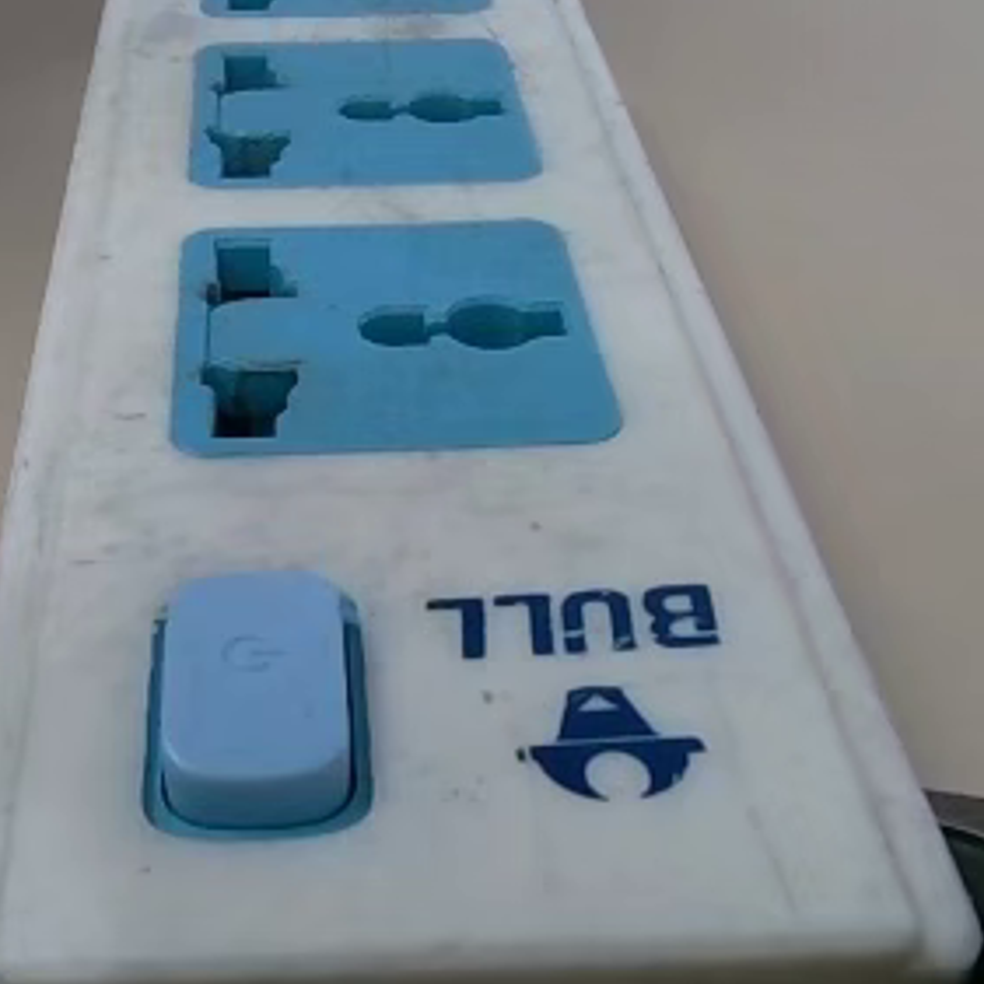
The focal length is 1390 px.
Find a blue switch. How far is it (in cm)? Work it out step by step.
Position in the image: (246, 702)
Edges: (159, 702), (351, 702)
Span in the image = 351 - 159 = 192 px
True span: about 1.0 cm
Distance = focal length * true span / span in the image = 1390 * 1.0 / 192 = 7.2 cm
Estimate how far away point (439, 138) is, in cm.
13.4
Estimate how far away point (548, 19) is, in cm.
15.8
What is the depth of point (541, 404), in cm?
10.1
